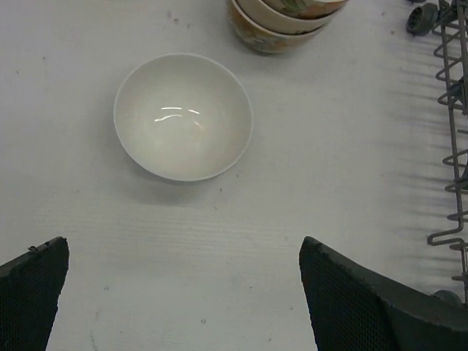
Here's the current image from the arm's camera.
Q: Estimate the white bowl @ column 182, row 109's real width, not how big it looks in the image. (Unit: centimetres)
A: 12.0 centimetres.
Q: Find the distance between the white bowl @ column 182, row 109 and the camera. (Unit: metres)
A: 0.385 metres.
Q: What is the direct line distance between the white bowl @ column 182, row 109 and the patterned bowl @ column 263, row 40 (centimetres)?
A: 10.4 centimetres.
